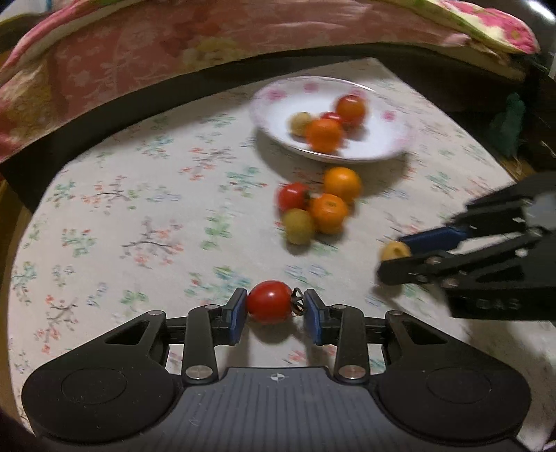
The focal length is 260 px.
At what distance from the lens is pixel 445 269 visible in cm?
11.3

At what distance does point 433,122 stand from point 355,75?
6.01 inches

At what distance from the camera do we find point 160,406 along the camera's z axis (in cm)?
4.3

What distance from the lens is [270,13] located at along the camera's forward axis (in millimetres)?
259

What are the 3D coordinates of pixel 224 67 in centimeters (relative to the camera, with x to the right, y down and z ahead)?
(-7.1, -22.7, 29.5)

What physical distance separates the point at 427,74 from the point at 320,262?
1.895 ft

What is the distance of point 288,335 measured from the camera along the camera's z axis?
164mm

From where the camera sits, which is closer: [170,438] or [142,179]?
[170,438]

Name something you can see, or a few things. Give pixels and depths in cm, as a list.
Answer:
- red tomato (269,301): 14.4 cm

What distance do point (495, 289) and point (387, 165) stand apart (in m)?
0.210

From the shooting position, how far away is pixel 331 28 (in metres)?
0.298

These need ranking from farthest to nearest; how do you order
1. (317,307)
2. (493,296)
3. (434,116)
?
(434,116) → (317,307) → (493,296)

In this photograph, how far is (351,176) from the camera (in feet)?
0.690

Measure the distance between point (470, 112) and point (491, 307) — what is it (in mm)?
963

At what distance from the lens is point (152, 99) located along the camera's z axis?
0.282m

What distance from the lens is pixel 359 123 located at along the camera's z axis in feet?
0.867

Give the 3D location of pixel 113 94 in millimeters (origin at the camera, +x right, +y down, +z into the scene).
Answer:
(-209, -179, 246)

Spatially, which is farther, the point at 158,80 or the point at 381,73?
the point at 381,73
